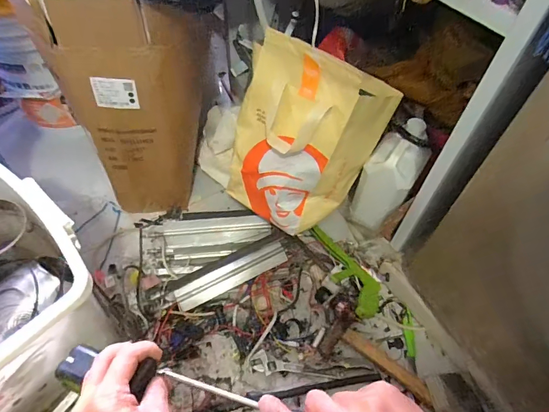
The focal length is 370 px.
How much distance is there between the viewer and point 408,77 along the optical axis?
896mm

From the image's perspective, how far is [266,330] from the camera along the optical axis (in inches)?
31.50

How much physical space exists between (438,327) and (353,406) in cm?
56.9

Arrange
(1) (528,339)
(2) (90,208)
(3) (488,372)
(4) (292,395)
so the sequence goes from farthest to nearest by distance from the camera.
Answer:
(2) (90,208) > (4) (292,395) > (3) (488,372) > (1) (528,339)

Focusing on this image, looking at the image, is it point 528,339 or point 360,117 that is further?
point 360,117

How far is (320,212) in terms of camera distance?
818 millimetres

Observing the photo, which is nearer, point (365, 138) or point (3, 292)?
point (3, 292)

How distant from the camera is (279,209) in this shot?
78.8 cm

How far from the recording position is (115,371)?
1.049ft

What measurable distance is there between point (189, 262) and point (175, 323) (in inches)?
5.41

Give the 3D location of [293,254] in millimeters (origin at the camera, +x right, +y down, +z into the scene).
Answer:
(44, 114, 888)

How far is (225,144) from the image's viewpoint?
1.042 meters

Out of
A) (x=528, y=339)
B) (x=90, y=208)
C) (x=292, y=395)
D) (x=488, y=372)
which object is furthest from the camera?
(x=90, y=208)

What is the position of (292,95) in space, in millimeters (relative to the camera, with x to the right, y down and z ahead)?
(33, -208, 702)

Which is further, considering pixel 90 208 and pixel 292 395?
pixel 90 208

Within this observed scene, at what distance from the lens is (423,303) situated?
0.785 m

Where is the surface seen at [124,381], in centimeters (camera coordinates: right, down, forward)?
(-12.9, 15.0, 32.0)

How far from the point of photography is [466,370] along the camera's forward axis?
743 mm

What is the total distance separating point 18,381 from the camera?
54.5 centimetres

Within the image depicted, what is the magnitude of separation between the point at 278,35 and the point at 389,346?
663 mm

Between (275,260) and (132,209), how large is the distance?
405mm

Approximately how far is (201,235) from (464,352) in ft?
2.055

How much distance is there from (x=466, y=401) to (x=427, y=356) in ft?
0.350
